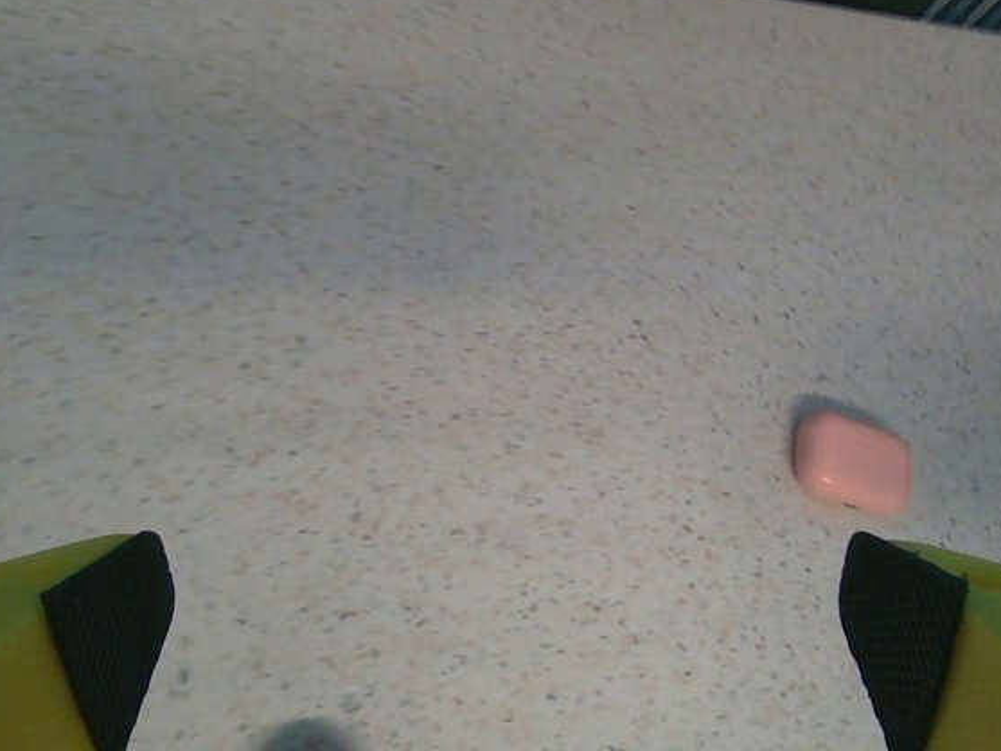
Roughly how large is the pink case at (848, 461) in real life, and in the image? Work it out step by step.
Actual span ≈ 5.8 cm
Endpoints: (794, 446), (910, 478)
Span in pixels = √((910 − 794)² + (478 − 446)²) = 120 px
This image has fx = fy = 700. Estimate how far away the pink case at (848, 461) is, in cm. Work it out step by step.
Distance from the camera = focal length × actual span / span in pixels = 700 × 5.8 / 120 = 33.8 cm
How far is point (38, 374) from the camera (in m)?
0.291
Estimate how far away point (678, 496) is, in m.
0.336
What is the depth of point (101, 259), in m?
0.316
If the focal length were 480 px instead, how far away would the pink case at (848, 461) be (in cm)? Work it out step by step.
Distance from the camera = focal length × actual span / span in pixels = 480 × 5.8 / 120 = 23.2 cm
